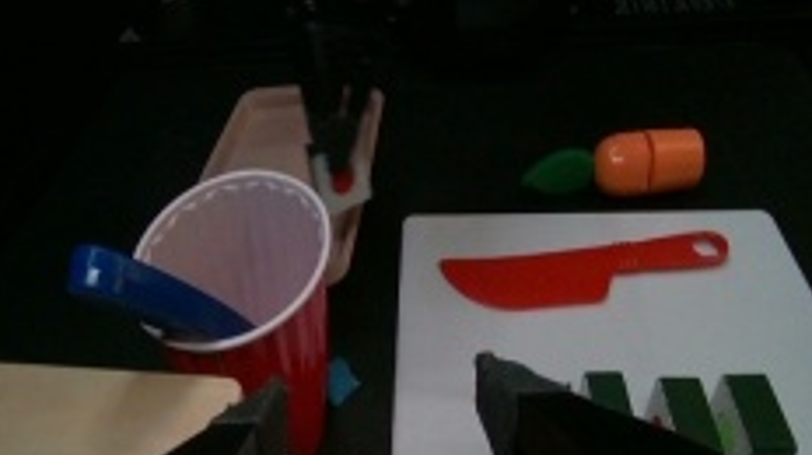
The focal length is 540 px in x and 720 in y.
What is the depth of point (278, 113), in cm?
49.6
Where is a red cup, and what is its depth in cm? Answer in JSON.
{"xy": [253, 239], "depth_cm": 29.0}
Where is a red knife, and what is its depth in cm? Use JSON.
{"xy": [579, 274], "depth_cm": 34.7}
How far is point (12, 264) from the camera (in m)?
0.412
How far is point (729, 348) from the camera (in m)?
0.306
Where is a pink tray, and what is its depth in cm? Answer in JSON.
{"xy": [267, 131], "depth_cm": 48.1}
